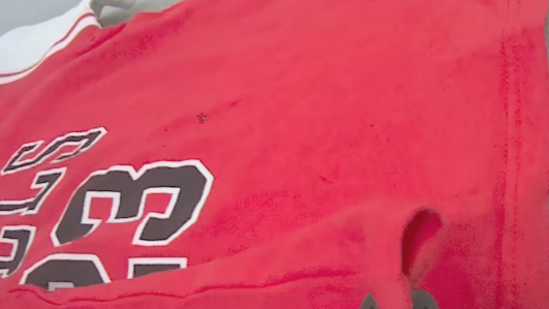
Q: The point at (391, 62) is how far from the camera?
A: 23.3 centimeters.
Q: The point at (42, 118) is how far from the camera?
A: 34.4 centimeters.
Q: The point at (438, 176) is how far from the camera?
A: 18.5 centimeters.
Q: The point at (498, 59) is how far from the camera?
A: 20.3 centimeters.
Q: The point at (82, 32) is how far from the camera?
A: 37.4 centimeters.
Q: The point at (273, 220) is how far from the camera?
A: 20.9 centimeters.
